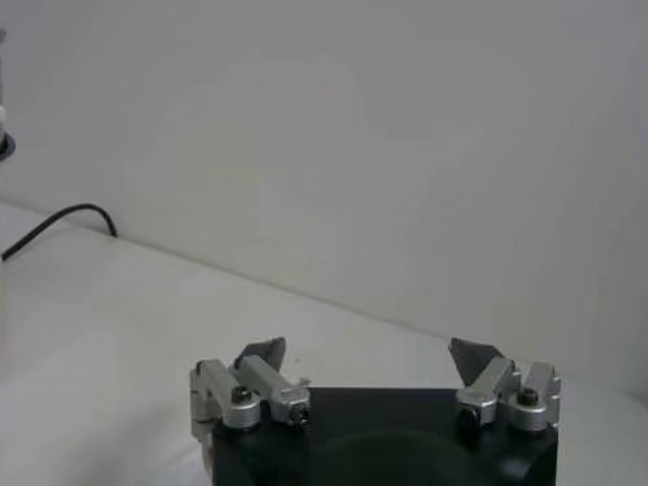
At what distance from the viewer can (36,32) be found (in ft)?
1.723

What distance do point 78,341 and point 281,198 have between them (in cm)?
23.9

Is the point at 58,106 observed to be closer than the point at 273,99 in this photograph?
No

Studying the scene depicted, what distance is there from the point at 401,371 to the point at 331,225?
17.4cm

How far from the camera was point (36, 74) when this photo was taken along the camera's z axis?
54.1cm

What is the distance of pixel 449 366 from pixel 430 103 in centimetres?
26.4

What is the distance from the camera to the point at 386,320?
19.57 inches

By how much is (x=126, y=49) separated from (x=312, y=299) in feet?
1.156

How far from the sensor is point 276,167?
1.586 feet

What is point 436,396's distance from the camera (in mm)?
162

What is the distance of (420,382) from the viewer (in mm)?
399

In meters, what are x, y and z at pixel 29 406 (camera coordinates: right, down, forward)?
(-0.193, 0.107, 0.292)

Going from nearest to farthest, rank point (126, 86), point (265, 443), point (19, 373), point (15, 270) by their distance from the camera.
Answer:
1. point (265, 443)
2. point (19, 373)
3. point (15, 270)
4. point (126, 86)

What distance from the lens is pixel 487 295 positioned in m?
0.456

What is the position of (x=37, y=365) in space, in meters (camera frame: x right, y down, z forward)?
(-0.211, 0.090, 0.328)

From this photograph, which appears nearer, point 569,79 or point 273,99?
point 569,79

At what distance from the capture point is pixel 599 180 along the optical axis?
15.53 inches

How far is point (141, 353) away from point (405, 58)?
35.8cm

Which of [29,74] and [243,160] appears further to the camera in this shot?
[29,74]

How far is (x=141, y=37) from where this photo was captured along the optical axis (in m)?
0.488

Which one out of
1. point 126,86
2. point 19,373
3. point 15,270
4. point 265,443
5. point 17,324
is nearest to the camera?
point 265,443

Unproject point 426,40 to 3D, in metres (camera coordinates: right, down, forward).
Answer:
(0.098, -0.192, 0.405)

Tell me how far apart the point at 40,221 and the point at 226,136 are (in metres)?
0.278
